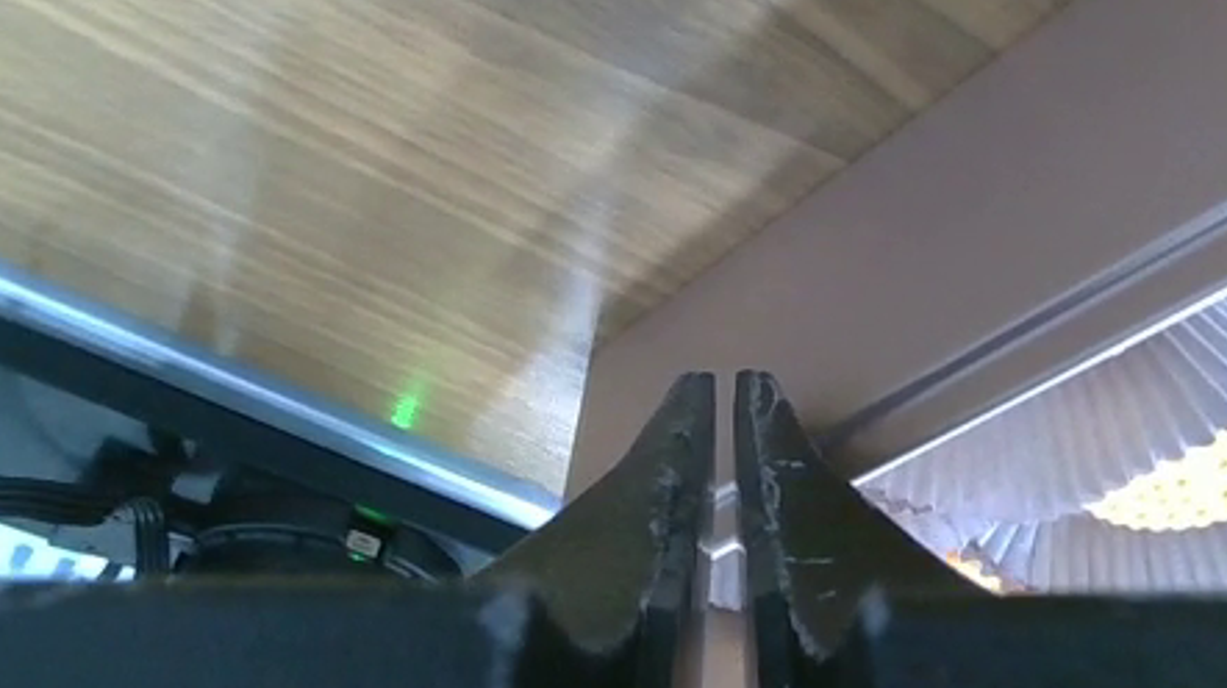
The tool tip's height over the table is four centimetres.
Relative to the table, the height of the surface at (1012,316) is five centimetres.
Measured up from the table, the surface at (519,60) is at zero centimetres.
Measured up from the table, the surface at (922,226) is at two centimetres.
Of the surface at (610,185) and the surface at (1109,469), the surface at (610,185) is lower.
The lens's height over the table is fourteen centimetres.
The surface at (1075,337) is five centimetres above the table.
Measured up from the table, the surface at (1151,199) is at four centimetres.
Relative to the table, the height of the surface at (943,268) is three centimetres.
